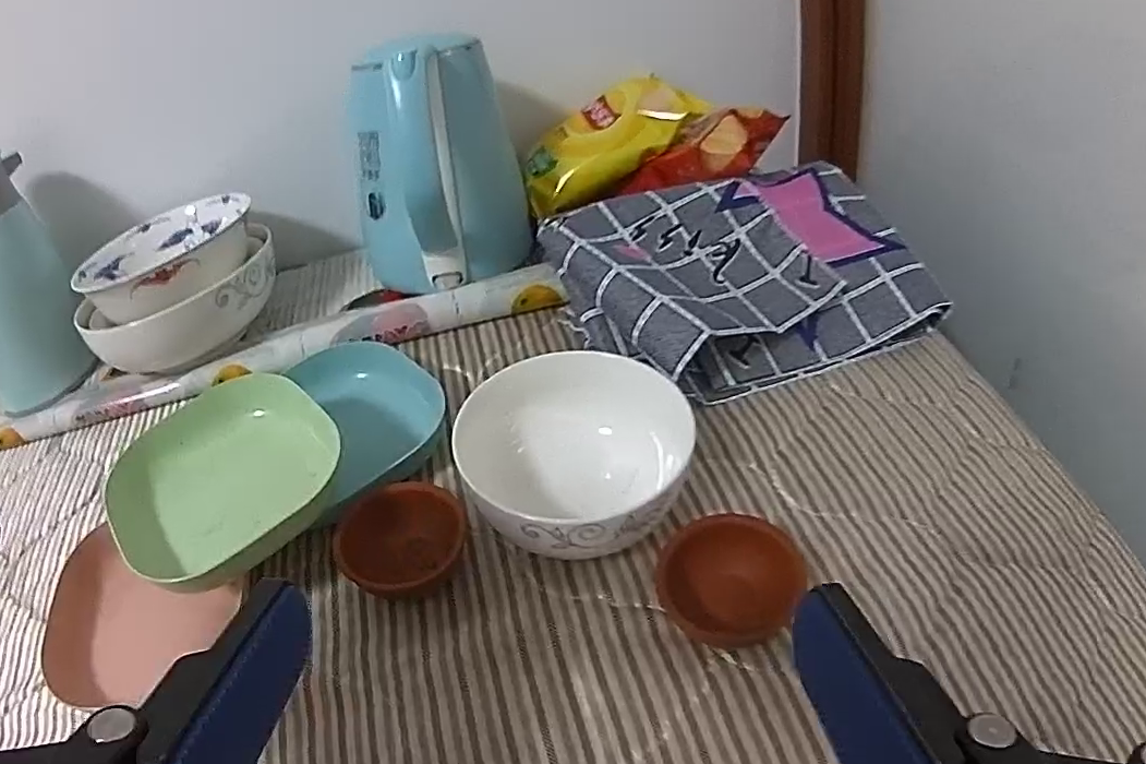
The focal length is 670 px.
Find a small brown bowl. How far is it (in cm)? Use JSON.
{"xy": [402, 537], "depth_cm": 36.0}
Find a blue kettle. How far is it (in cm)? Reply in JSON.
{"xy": [438, 172], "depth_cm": 43.2}
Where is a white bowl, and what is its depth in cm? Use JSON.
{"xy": [571, 448], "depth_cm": 38.0}
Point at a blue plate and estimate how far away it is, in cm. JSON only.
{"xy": [384, 404], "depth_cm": 44.9}
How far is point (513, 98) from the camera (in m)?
0.611
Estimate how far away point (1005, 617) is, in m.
0.281
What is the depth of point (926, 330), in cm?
45.0
